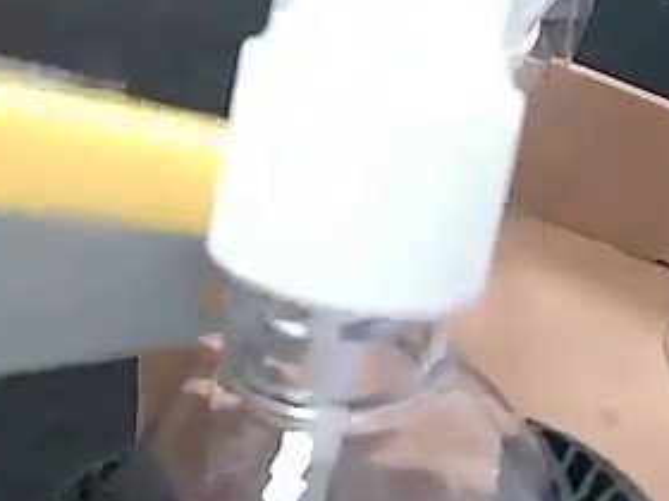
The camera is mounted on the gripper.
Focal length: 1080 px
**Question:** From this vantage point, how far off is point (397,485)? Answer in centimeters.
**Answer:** 8.7 cm

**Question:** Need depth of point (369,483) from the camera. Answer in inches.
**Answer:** 3.4 in

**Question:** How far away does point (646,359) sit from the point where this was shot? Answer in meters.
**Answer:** 0.301 m

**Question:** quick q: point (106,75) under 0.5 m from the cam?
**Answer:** yes

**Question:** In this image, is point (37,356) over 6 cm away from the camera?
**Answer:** yes

